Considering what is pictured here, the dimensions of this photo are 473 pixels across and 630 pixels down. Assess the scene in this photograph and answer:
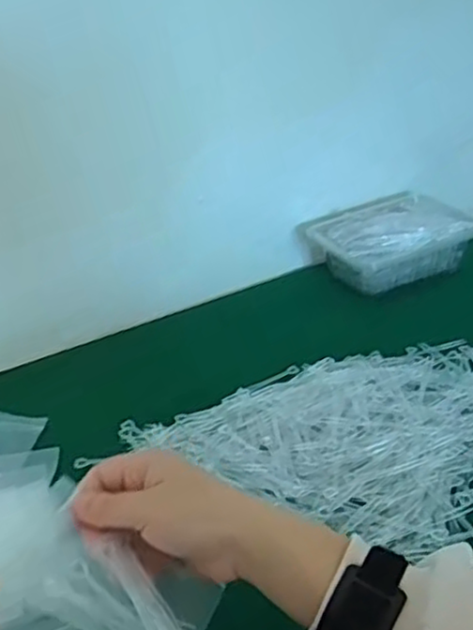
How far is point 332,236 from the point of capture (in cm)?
82.9

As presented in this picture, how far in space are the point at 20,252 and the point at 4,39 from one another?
0.774ft

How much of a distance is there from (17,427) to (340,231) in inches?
16.13

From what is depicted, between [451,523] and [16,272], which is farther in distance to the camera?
[16,272]

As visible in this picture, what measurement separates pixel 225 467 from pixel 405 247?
1.116 ft

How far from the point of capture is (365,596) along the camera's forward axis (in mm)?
370

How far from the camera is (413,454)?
1.887ft

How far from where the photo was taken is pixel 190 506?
0.404 meters

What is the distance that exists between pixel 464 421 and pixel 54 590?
37.3cm

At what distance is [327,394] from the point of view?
2.102 feet

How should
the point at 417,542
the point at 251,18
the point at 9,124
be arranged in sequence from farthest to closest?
1. the point at 251,18
2. the point at 9,124
3. the point at 417,542

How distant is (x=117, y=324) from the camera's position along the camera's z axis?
0.928 meters

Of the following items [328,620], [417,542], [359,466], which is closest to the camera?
[328,620]

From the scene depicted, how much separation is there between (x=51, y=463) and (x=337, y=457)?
0.242 metres

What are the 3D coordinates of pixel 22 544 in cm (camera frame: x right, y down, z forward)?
(-15.3, 16.4, 51.5)

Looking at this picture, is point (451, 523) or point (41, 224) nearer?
point (451, 523)

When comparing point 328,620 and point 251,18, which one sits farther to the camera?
point 251,18

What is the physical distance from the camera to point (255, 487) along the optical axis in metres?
0.569

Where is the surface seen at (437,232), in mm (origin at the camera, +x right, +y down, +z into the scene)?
(220, -90, 798)

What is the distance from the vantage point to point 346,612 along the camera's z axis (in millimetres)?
371

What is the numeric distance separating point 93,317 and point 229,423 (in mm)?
357

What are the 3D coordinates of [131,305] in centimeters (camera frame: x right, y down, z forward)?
(-13.2, -1.1, 93.4)

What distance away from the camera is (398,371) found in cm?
67.4
